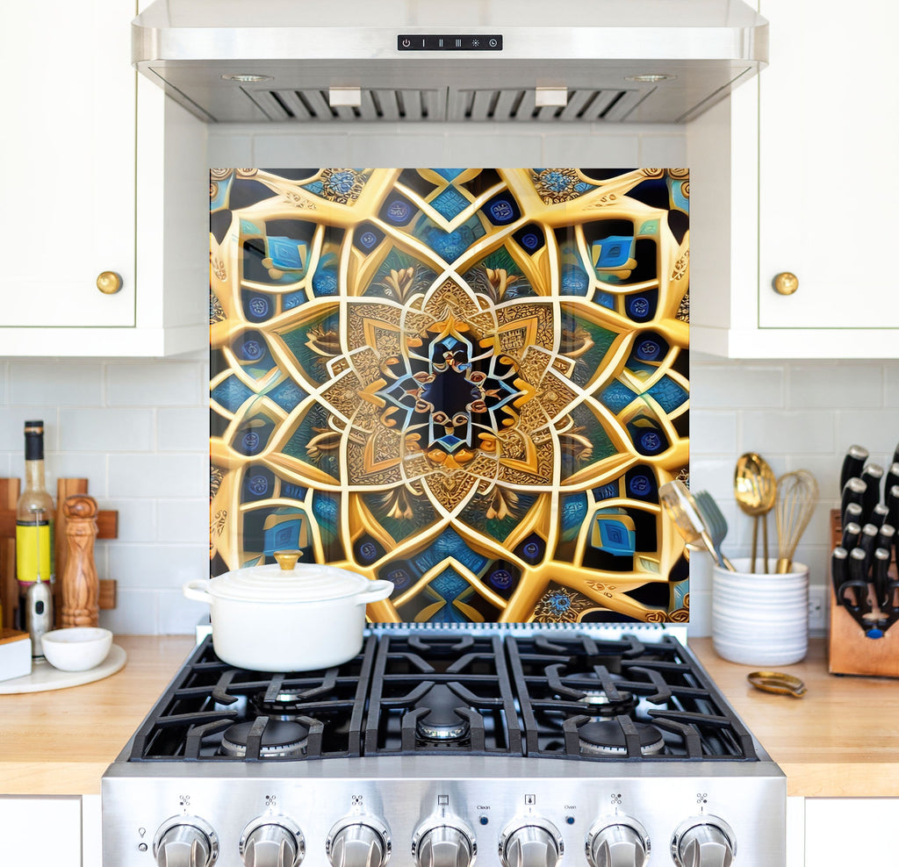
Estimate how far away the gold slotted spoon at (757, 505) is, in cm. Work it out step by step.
Opposite edges: (753, 452), (753, 573)
True span across the view ≈ 25.1 cm
Span in pixels = 573 - 452 = 121 px
Focal length ≈ 1020 px
Depth = focal length × true span / span in pixels = 1020 × 25.1 / 121 = 211.6 cm
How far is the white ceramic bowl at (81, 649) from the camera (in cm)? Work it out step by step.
Opposite edges: (41, 647), (112, 642)
True span across the view ≈ 13.0 cm
Span in pixels = √((112 - 41)² + (647 - 642)²) = 71 px
Depth = focal length × true span / span in pixels = 1020 × 13.0 / 71 = 186.8 cm
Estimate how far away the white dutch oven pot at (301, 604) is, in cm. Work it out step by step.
Opposite edges: (185, 595), (393, 583)
True span across the view ≈ 36.3 cm
Span in pixels = √((393 - 185)² + (595 - 583)²) = 208 px
Depth = focal length × true span / span in pixels = 1020 × 36.3 / 208 = 178.0 cm
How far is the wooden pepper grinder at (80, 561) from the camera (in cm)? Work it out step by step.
Opposite edges: (80, 494), (80, 627)
True span across the view ≈ 26.3 cm
Span in pixels = 627 - 494 = 133 px
Depth = focal length × true span / span in pixels = 1020 × 26.3 / 133 = 201.7 cm
